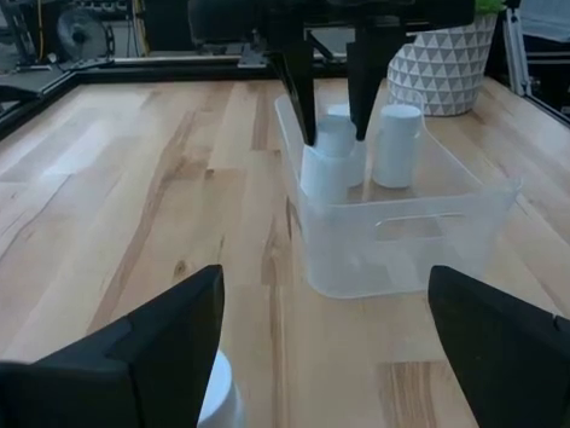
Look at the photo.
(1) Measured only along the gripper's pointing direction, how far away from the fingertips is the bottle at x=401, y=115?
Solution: 27.5cm.
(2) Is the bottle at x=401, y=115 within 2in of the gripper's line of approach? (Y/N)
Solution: N.
